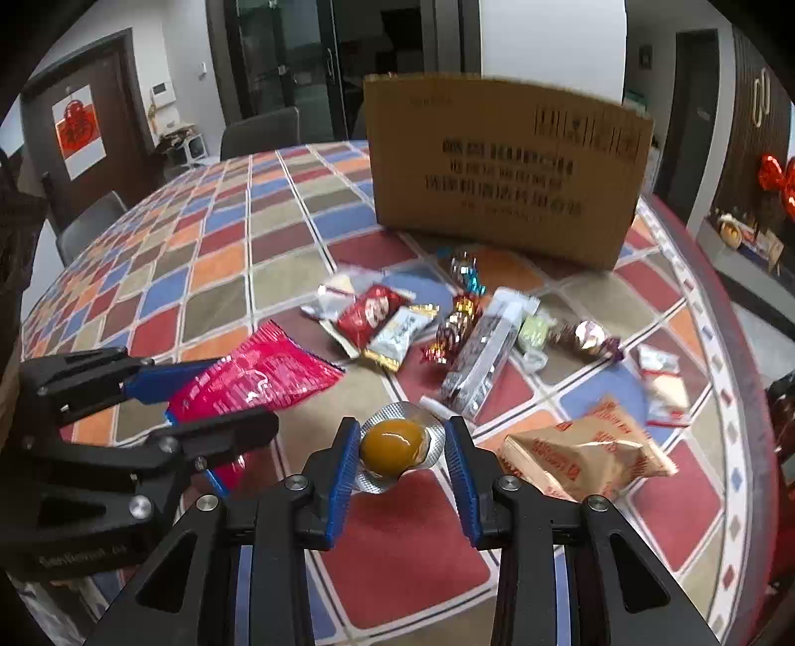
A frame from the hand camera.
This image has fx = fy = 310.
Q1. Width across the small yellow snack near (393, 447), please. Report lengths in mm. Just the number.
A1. 25

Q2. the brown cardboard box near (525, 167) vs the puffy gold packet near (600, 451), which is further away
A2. brown cardboard box

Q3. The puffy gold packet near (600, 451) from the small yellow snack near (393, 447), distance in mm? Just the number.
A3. 83

